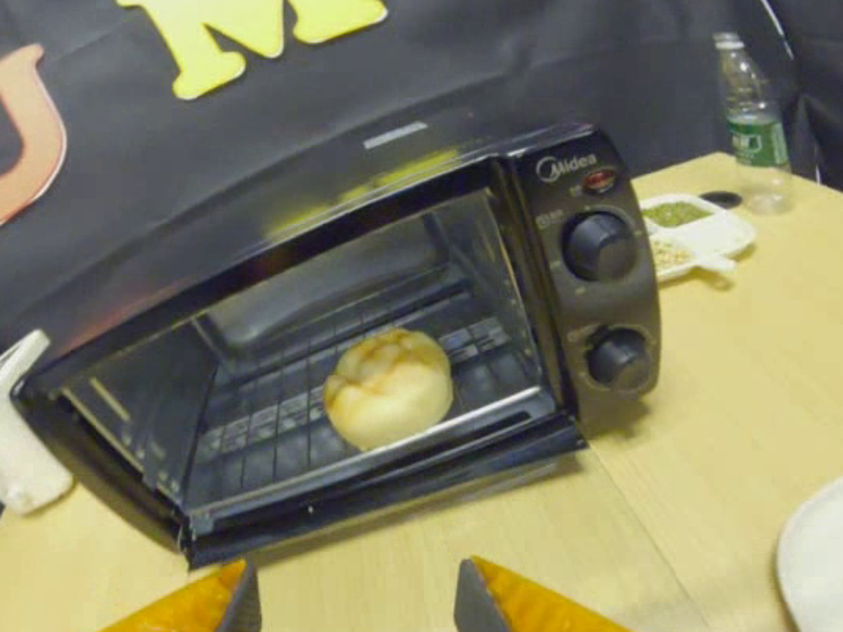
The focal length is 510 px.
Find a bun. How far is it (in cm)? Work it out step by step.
Location: (388, 386)
Edge pixels: (326, 415), (448, 360)
Size in pixels = sqrt((448 - 326)^2 + (415 - 360)^2) = 134 px
Real size ≈ 9.3 cm
Depth = focal length * real size / size in pixels = 510 * 9.3 / 134 = 35.4 cm
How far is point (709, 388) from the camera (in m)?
0.28
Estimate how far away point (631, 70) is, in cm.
59.0
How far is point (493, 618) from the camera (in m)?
0.11
